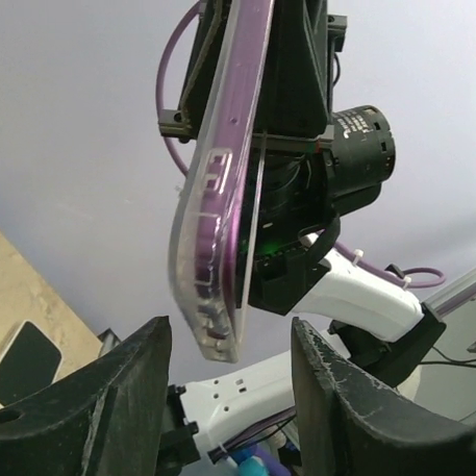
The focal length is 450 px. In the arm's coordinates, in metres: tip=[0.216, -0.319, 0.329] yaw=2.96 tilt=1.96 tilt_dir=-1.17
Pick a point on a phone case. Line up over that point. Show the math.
Phone case: at (206, 240)
Spot straight below the gripper: left of the picture
Offset right in the picture: about -0.030 m, after correcting for the viewing angle (in raw pixels, the point is right of the landing spot)
Offset up in the picture: about -0.057 m
Picture right, in the arm's axes = (cos(yaw), sin(yaw)) = (cos(2.96), sin(2.96)) = (-0.984, 0.181)
Picture up, in the arm's axes = (-sin(yaw), cos(yaw)) = (-0.181, -0.984)
Move = offset right * picture right + offset up * picture up = -0.030 * (-0.984, 0.181) + (-0.057) * (-0.181, -0.984) = (0.040, 0.051) m
New position = tip + move = (0.216, -0.319) + (0.040, 0.051) = (0.256, -0.268) m
Distance to move = sqrt(0.040^2 + 0.051^2) = 0.065 m
Lined up before moving (within 0.02 m)? 0.065 >= 0.02, so no
